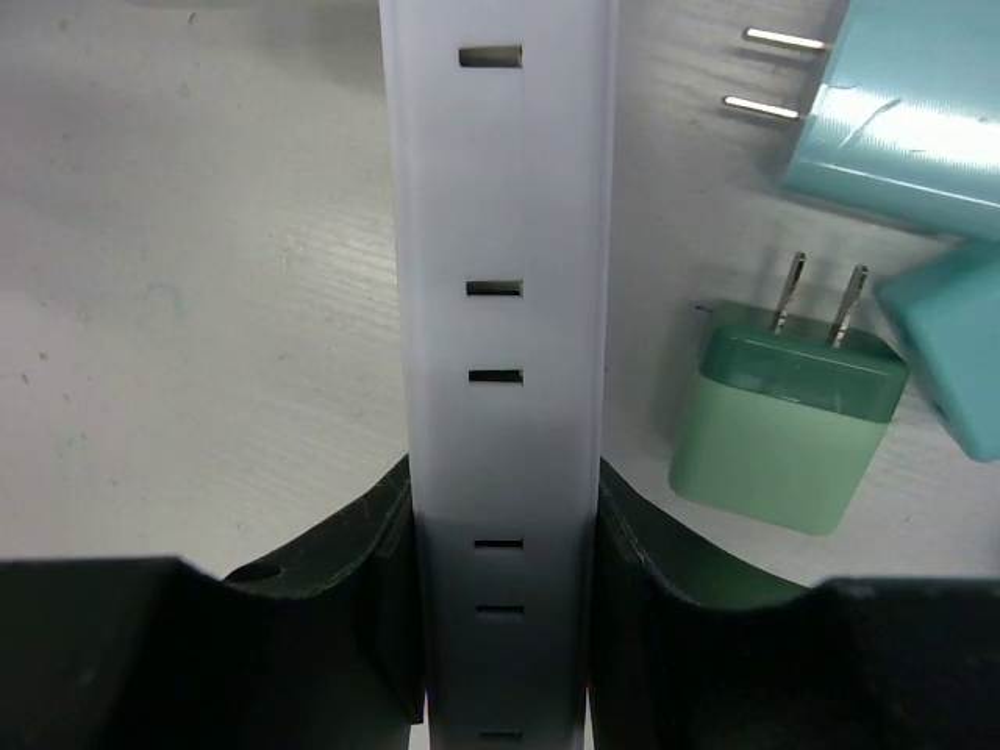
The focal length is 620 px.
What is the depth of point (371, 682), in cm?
7.5
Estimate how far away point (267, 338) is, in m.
0.192
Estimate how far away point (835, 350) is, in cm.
12.8
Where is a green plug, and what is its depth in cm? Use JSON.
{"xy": [792, 402], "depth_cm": 13.1}
